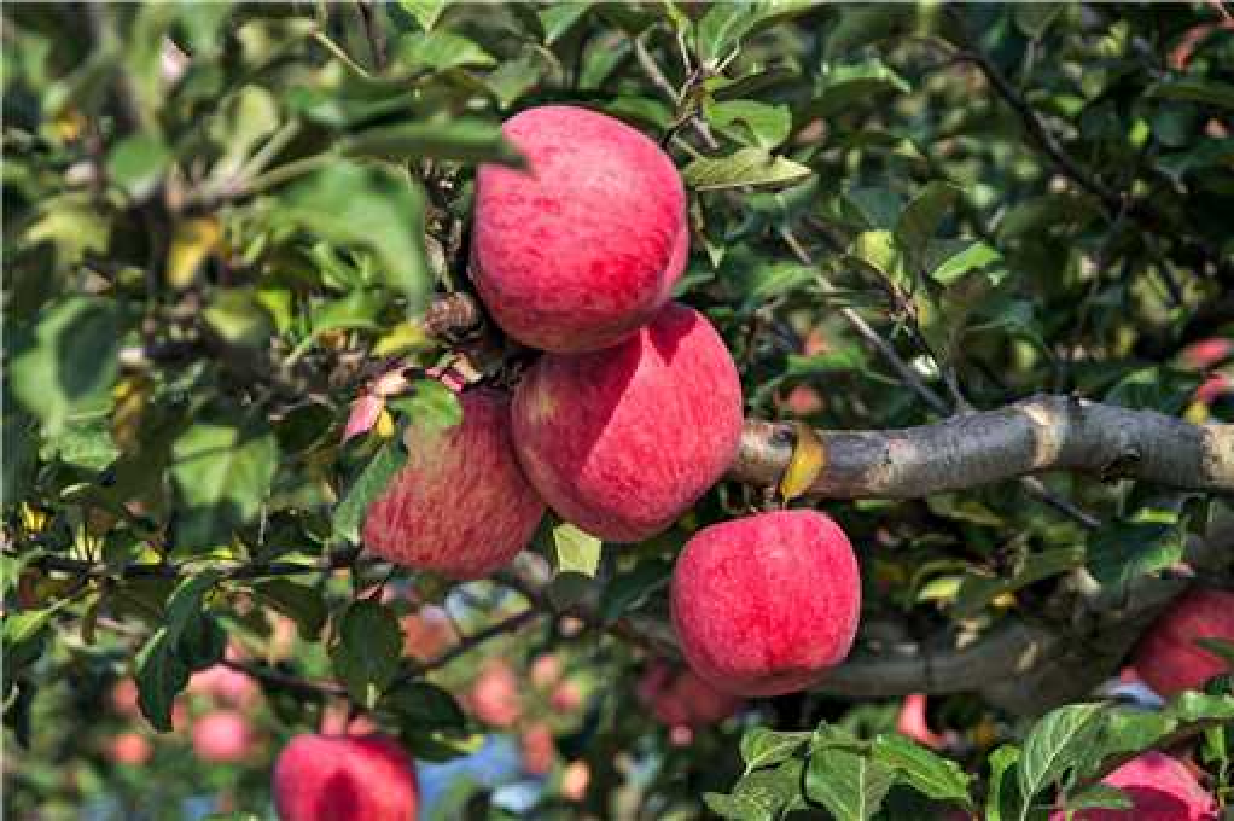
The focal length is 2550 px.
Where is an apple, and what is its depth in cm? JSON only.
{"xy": [578, 230], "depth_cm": 90.2}
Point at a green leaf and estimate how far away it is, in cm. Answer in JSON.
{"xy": [435, 143], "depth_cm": 77.7}
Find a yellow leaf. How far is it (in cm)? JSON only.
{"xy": [802, 464], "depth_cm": 101.6}
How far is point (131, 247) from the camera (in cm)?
80.5
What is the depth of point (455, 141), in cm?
77.3
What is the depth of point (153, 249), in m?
0.797
